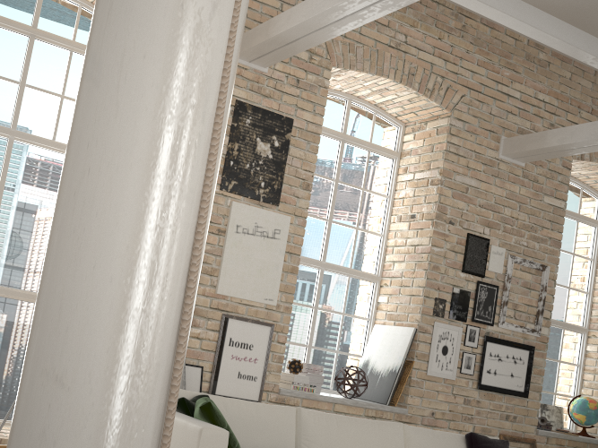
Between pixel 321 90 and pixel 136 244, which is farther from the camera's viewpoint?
pixel 321 90

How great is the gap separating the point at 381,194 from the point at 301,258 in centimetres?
121

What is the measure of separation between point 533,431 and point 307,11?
508cm

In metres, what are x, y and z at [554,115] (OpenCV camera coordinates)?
(2.66, -1.14, 8.89)

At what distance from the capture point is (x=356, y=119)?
27.2 feet

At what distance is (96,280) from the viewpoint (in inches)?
42.8

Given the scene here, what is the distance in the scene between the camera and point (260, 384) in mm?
6700

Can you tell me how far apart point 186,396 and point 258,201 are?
2292mm

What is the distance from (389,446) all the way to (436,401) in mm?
2179

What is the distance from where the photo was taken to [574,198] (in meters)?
10.1

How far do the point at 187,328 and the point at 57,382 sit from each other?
0.20 metres

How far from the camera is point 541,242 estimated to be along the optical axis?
8.69 m

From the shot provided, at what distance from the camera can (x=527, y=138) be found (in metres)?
8.16

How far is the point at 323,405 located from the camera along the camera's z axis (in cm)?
705

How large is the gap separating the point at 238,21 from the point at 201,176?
10.1 inches

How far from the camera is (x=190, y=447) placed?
4.12 metres

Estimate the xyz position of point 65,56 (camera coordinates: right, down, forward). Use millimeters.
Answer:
(-1969, -1414, 6625)

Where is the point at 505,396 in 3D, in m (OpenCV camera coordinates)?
(2.05, 1.74, 8.29)

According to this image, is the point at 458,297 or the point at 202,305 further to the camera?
the point at 458,297

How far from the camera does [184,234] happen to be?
115cm

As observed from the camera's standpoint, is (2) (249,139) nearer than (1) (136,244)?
No

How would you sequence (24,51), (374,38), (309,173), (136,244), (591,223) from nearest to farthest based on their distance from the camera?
(136,244)
(24,51)
(309,173)
(374,38)
(591,223)

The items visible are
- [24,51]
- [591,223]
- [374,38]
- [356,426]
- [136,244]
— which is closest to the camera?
[136,244]
